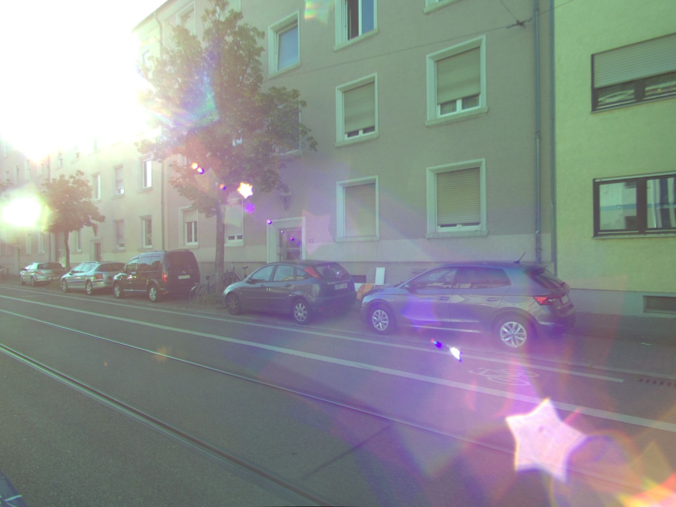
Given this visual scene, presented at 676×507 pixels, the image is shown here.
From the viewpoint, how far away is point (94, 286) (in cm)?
1761

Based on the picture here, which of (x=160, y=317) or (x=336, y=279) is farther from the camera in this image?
(x=160, y=317)

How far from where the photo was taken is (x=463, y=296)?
7580 mm

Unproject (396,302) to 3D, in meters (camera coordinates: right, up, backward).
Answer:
(1.15, -0.94, -8.41)

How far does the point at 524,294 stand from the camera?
7.11m

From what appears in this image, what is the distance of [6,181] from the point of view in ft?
131

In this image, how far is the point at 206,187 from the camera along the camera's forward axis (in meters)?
14.7

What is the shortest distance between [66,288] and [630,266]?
70.9 feet

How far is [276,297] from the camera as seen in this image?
10.4 m

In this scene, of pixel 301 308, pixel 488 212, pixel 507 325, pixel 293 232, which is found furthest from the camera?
pixel 293 232

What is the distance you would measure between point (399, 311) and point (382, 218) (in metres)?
5.20

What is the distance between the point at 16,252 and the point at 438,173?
42036 mm

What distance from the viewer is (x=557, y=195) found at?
1013 cm

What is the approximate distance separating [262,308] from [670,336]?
329 inches

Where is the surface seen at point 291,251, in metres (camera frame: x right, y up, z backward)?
(-1.76, 0.08, -15.87)

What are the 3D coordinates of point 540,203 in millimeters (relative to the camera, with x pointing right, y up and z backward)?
(4767, 1138, -10267)

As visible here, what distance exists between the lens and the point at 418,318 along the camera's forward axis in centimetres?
807

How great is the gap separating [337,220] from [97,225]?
19.5 m

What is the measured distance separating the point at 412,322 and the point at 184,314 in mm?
7389

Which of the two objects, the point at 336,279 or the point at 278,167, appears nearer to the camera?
the point at 336,279

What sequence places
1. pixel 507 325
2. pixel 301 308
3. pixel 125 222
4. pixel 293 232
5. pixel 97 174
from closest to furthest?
pixel 507 325, pixel 301 308, pixel 293 232, pixel 125 222, pixel 97 174

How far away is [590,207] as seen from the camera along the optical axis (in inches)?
384

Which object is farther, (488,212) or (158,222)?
(158,222)
